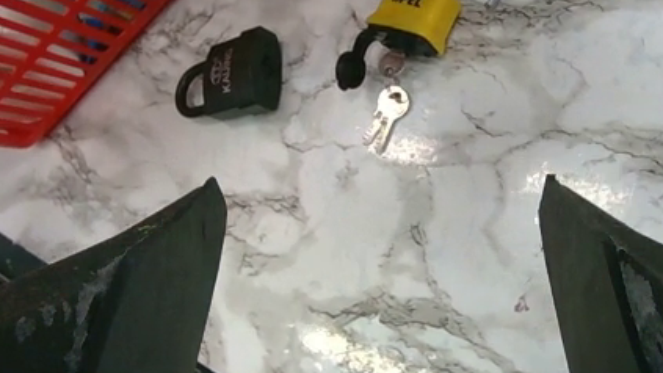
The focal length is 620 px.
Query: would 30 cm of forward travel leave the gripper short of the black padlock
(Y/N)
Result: N
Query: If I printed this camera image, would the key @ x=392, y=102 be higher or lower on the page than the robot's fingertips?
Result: The key @ x=392, y=102 is higher in the camera image.
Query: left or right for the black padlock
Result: That's left.
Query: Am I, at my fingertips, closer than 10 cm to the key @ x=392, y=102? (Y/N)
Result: N
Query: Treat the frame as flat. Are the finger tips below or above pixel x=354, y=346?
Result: The finger tips appear above pixel x=354, y=346 in the frame.
